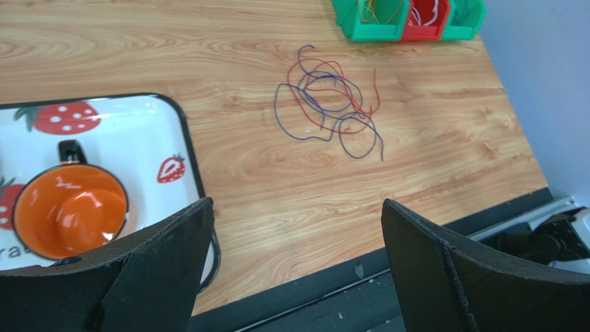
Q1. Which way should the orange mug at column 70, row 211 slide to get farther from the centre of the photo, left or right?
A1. left

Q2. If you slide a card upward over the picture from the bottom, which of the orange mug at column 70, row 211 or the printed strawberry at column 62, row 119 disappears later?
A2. the printed strawberry

